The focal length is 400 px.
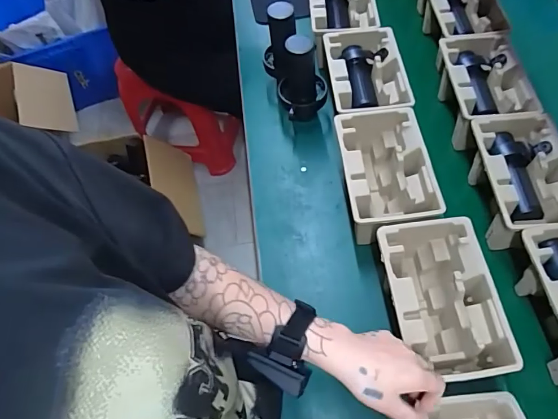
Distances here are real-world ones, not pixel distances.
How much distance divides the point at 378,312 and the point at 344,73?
0.457 m

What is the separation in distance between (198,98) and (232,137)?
0.473 meters

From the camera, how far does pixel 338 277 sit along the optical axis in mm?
676

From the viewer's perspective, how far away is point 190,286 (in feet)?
1.319

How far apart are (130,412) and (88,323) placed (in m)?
0.049

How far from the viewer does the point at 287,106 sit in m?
0.816

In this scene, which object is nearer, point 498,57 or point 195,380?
point 195,380

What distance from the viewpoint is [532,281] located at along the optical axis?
0.605 meters

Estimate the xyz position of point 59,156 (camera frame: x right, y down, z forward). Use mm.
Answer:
(-141, -34, 276)

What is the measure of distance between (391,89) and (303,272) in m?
0.401

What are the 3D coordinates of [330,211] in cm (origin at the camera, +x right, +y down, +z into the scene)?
(9.9, 0.5, 74.4)

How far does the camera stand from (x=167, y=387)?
23.0cm

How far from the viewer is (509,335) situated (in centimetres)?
50.4

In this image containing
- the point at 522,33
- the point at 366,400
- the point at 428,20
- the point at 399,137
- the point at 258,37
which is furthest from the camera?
the point at 522,33

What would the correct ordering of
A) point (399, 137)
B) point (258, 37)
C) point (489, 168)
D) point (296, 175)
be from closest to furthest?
1. point (489, 168)
2. point (399, 137)
3. point (296, 175)
4. point (258, 37)

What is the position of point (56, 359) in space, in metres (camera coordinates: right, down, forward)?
(-0.097, 0.067, 0.186)

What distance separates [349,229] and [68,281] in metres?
0.564

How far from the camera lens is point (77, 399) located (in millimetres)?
186

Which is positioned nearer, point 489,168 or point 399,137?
point 489,168

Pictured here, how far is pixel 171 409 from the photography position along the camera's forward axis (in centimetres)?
23.0

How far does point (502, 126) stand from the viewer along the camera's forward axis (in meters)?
0.705

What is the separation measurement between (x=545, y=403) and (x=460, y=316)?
0.233 meters
